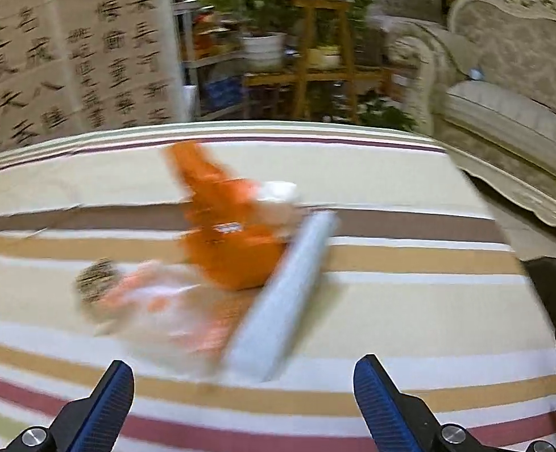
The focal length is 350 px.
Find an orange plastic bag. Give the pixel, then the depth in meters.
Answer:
(232, 233), 0.168 meters

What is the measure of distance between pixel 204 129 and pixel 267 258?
246 mm

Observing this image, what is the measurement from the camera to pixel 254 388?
141mm

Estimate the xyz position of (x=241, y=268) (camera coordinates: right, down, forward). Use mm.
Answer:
(-18, 21, 174)

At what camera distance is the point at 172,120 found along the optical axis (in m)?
1.045

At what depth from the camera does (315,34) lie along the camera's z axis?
115.1 centimetres

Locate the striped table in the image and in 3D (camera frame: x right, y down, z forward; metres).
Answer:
(10, 405), at (-0.135, 0.087, 0.120)

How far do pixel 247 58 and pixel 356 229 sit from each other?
1.084 m

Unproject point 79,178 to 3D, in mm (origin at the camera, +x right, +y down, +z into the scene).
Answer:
(-191, -52, 299)

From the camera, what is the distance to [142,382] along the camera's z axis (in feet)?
0.461

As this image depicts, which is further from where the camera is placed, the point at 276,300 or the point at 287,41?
the point at 287,41

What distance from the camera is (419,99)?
143.6cm

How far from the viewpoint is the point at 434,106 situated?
4.642 feet

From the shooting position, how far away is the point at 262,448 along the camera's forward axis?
11.8cm

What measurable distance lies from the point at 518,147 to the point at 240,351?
1493 millimetres

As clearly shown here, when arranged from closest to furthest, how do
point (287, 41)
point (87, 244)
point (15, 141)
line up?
point (87, 244), point (15, 141), point (287, 41)

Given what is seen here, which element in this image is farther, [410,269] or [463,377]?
[410,269]

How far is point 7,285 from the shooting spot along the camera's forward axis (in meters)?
0.186

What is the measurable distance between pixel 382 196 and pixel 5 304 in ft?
0.926

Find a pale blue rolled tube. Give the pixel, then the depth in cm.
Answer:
(284, 297), 16.3 cm
